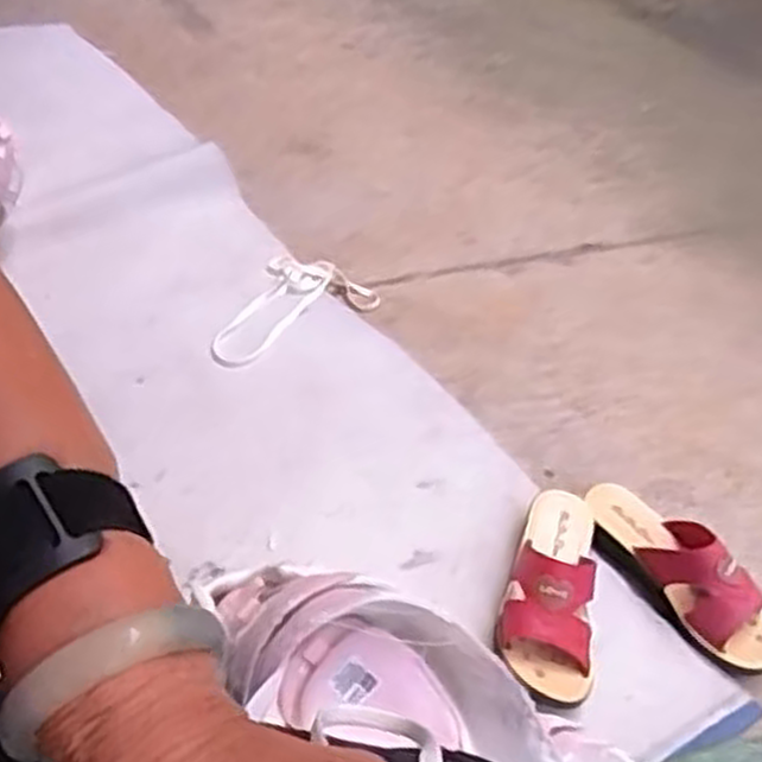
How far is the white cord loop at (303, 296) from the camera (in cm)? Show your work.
Edges: (213, 360), (375, 290)
True span across the view ≈ 22.4 cm
Apparent span = √((375 - 213)² + (360 - 290)²) = 176 px
Focal length ≈ 950 px
Depth = focal length × true span / apparent span = 950 × 22.4 / 176 = 120.9 cm
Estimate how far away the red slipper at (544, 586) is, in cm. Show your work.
Edges: (550, 490), (544, 702)
True span across the view ≈ 20.1 cm
Apparent span = √((550 - 544)² + (702 - 490)²) = 212 px
Depth = focal length × true span / apparent span = 950 × 20.1 / 212 = 90.1 cm
